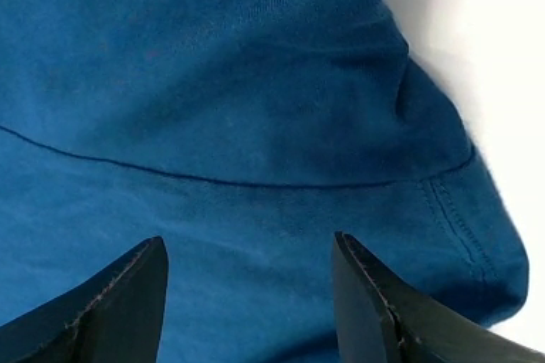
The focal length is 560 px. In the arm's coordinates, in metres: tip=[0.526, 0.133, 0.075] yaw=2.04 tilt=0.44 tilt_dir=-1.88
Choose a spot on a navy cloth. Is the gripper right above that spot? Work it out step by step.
Navy cloth: at (138, 38)
Going straight down, the gripper lands at: (293, 166)
Error right in the image ≈ -0.049 m
Error up in the image ≈ 0.040 m
Image right, in the arm's axes = (cos(yaw), sin(yaw)) = (cos(2.04), sin(2.04)) = (-0.452, 0.892)
Image up, in the arm's axes = (-sin(yaw), cos(yaw)) = (-0.892, -0.452)
Move = error right * image right + error up * image up = -0.049 * (-0.452, 0.892) + 0.040 * (-0.892, -0.452) = (-0.014, -0.062) m
Target = tip + move = (0.526, 0.133) + (-0.014, -0.062) = (0.512, 0.071) m
Distance to move = sqrt((-0.014)^2 + (-0.062)^2) = 0.064 m
Lined up (within 0.02 m)? 0.064 >= 0.02, so no
